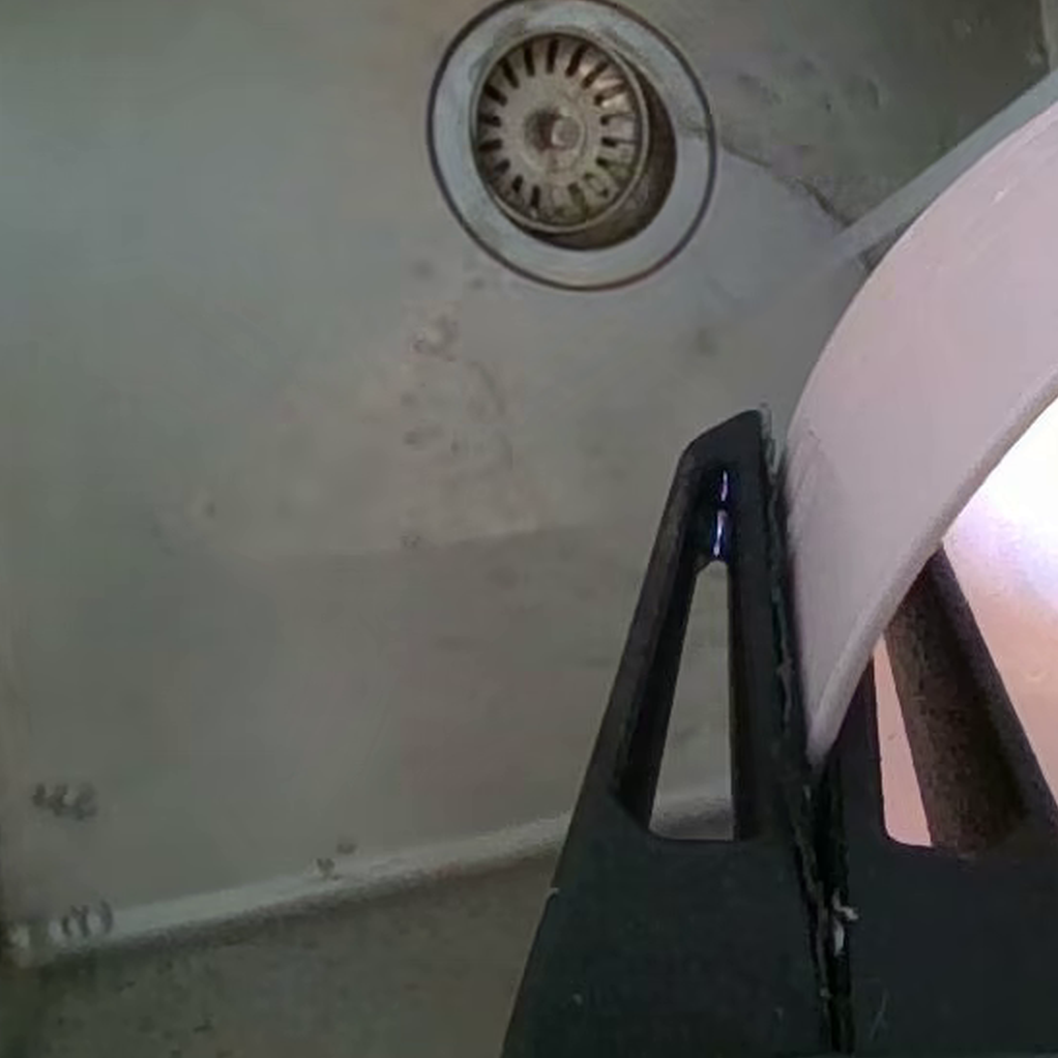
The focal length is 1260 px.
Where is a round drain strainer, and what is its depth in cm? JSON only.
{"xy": [575, 165], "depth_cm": 50.6}
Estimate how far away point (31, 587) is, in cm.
42.4
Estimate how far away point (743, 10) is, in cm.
53.4
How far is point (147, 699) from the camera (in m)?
0.44
